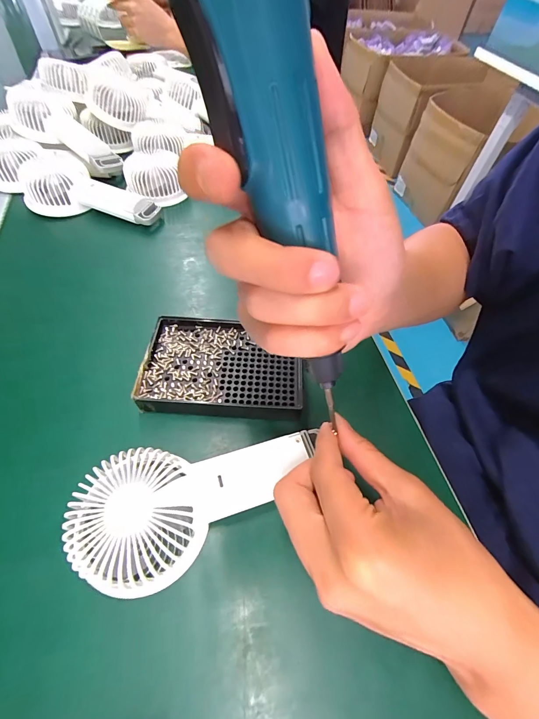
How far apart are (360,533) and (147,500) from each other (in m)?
0.13

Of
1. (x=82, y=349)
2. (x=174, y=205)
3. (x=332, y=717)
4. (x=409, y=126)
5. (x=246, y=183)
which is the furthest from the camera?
(x=409, y=126)

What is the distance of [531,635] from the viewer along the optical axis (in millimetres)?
136

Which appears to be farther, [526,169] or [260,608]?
[526,169]

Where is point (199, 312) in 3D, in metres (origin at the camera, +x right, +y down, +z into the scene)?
(-0.074, -0.049, 0.333)

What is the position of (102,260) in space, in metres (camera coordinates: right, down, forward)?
(-0.192, -0.114, 0.362)

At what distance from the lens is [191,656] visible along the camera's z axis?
18.9cm

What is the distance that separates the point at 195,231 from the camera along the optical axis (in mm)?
400

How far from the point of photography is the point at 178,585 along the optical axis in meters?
0.21

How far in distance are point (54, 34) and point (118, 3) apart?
0.16 m

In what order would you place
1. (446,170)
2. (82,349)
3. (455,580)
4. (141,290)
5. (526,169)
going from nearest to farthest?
1. (455,580)
2. (526,169)
3. (82,349)
4. (141,290)
5. (446,170)

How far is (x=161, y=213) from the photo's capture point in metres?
0.41

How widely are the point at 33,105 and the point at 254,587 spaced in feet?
2.00

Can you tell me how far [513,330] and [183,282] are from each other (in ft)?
1.10

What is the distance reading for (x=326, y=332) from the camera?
0.451 feet

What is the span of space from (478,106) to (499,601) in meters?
2.15

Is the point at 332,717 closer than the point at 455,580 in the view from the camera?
No

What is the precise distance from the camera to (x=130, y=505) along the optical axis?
195 millimetres

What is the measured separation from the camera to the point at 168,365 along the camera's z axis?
280 millimetres

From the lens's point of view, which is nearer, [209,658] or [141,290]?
[209,658]

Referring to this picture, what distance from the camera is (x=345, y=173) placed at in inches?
5.32

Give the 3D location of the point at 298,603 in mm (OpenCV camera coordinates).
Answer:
(19, 160, 206)

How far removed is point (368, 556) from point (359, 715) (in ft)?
0.44
